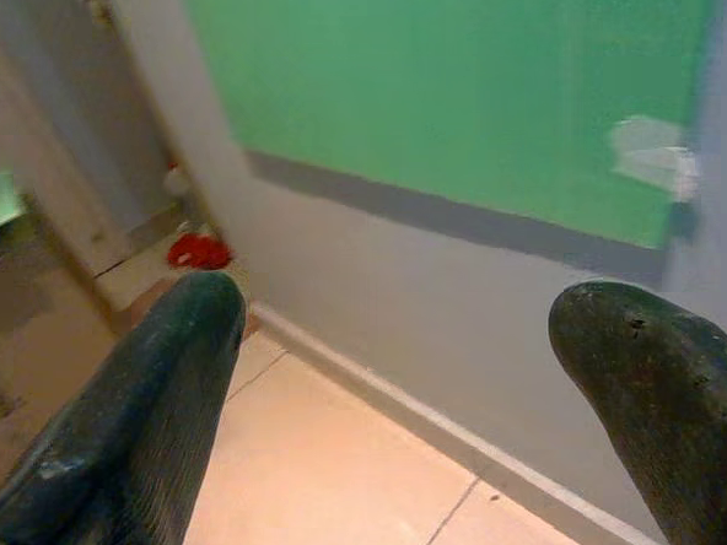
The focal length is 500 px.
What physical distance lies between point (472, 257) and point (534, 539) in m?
0.488

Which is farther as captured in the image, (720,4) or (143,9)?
(143,9)

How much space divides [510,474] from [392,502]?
207 mm

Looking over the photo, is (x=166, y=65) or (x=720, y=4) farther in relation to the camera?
(x=166, y=65)

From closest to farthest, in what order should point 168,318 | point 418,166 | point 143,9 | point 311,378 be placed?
1. point 168,318
2. point 418,166
3. point 143,9
4. point 311,378

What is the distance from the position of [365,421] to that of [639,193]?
0.726 meters

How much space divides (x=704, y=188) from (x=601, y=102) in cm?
9.1

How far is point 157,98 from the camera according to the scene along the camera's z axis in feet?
2.980

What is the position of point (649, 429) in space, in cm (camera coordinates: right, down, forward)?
(4.3, 2.4, 7.5)

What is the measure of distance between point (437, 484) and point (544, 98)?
68.0 cm

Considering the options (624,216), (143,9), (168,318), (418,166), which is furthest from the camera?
(143,9)

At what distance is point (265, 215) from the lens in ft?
2.825

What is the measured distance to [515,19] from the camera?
0.349 meters

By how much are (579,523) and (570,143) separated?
1.907ft

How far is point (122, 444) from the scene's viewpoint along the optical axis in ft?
0.193

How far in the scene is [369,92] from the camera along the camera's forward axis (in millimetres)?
491

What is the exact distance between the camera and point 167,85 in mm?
852

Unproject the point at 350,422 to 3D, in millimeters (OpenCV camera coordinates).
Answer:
(-27, 294, 973)

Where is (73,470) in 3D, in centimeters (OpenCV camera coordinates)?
(-3.3, 2.2, 5.6)

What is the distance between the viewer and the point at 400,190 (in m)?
0.561

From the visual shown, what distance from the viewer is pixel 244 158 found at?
31.53 inches

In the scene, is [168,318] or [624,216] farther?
[624,216]

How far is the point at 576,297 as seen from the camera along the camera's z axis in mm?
92
